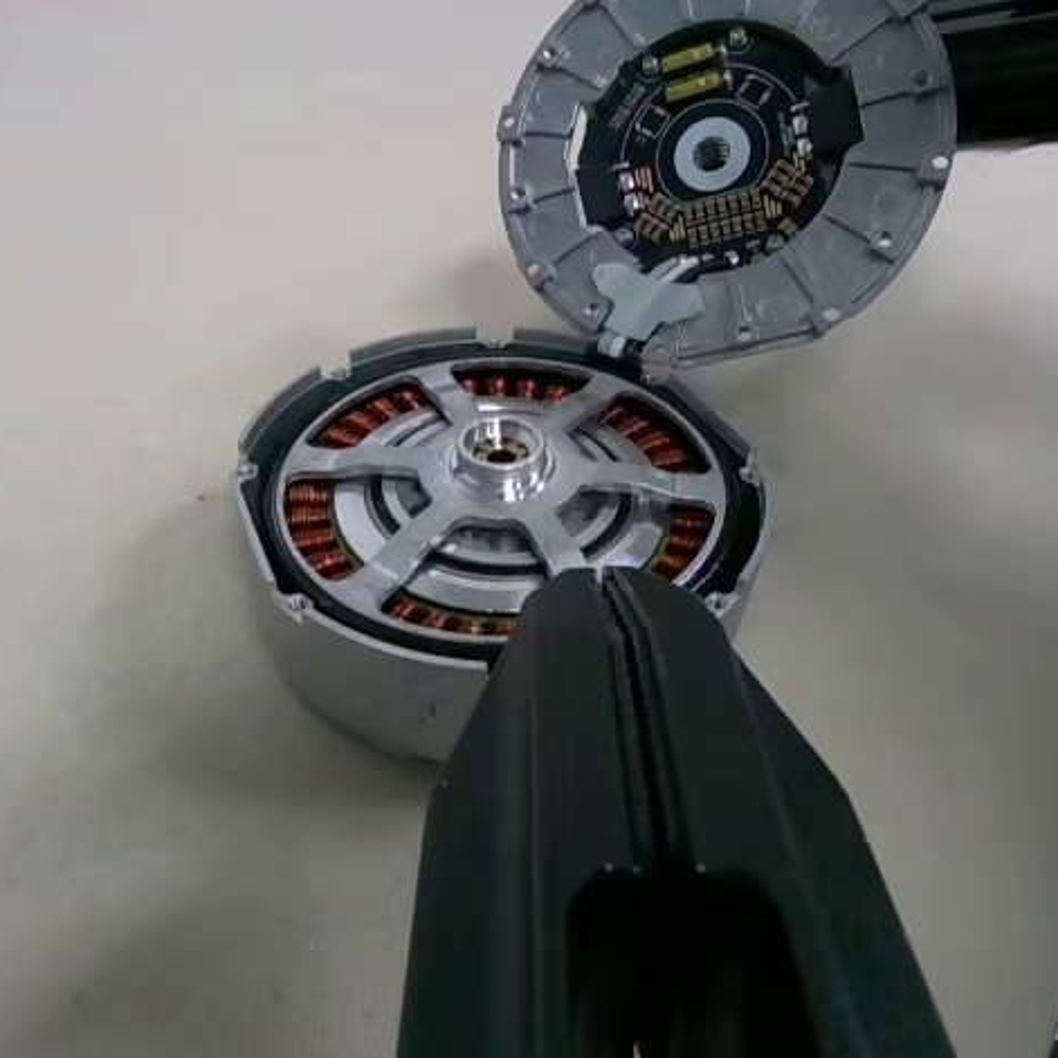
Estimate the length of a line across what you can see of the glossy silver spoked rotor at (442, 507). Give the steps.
Actual size ≈ 7.5 cm
Edge pixels: (295, 553), (694, 430)
Apparent size = √((694 − 295)² + (553 − 430)²) = 418 px
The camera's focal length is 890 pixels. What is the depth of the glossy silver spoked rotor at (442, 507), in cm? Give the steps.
Distance from the camera = focal length × actual size / apparent size = 890 × 7.5 / 418 = 16.0 cm
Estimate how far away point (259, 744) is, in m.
0.146
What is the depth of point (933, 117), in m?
0.148
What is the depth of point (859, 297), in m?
0.155
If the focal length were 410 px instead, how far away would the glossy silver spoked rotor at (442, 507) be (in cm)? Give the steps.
Distance from the camera = focal length × actual size / apparent size = 410 × 7.5 / 418 = 7.4 cm
